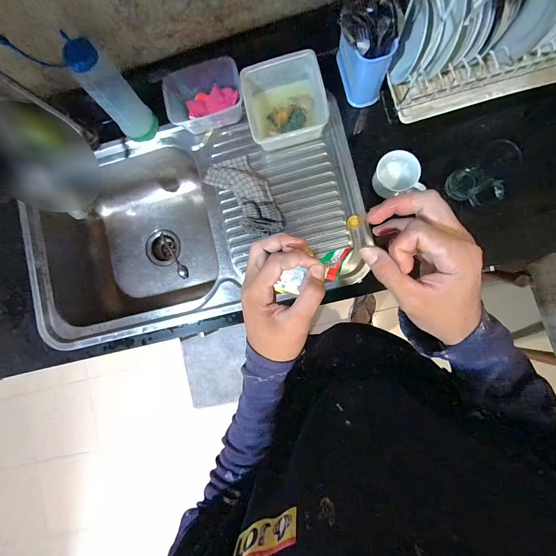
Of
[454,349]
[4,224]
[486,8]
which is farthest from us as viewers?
[4,224]

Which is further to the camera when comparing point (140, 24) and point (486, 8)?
point (140, 24)

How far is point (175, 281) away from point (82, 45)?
58.6 cm

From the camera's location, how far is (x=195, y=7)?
1.753 ft

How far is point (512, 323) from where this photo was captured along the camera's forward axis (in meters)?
1.245

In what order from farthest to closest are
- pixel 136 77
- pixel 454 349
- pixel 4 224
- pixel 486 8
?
pixel 4 224 → pixel 136 77 → pixel 486 8 → pixel 454 349

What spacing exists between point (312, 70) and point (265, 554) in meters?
0.761

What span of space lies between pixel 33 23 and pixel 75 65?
8.1 centimetres

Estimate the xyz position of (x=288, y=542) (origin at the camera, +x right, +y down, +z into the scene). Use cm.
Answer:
(0.7, 17.4, 18.1)

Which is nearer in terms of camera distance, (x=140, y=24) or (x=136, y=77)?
(x=140, y=24)

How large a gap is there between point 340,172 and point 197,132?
372mm

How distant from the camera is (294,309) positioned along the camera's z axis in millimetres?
257

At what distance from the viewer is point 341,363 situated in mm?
437

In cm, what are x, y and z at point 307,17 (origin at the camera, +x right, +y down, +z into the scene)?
(6.3, -55.4, 58.5)

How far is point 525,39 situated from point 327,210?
454 millimetres

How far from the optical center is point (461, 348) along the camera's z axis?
249mm

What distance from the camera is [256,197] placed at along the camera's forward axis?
2.103ft

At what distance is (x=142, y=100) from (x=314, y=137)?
1.359 ft

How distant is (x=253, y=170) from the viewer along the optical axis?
664mm

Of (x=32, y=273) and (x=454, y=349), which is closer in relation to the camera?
(x=454, y=349)

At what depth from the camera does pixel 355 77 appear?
1.931 feet

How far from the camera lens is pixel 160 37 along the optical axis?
0.572 metres

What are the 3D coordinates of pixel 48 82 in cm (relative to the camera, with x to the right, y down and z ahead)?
(-53.2, -45.4, 63.9)
